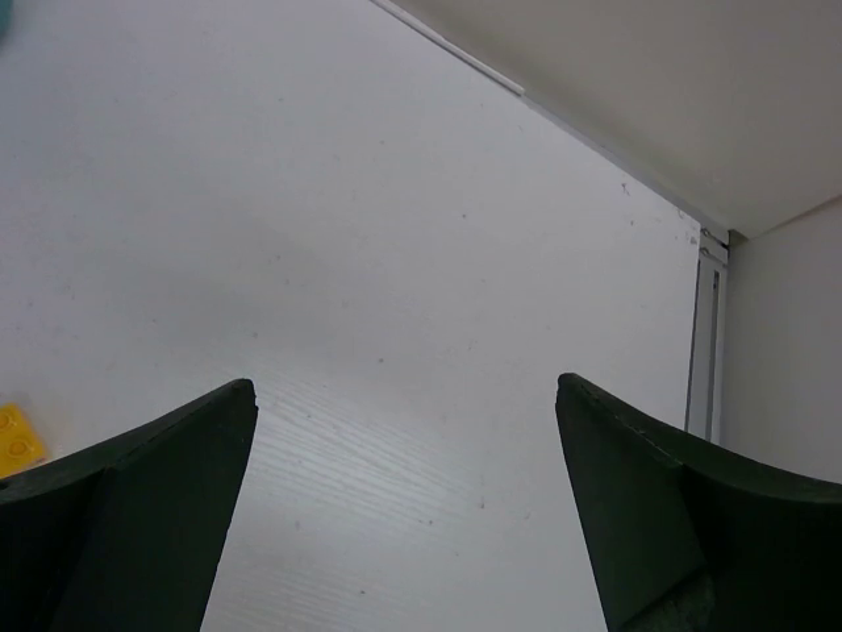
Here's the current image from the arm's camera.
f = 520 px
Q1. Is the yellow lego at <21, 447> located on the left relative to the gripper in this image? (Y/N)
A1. Y

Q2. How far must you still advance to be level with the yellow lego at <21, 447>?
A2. 3.4 cm

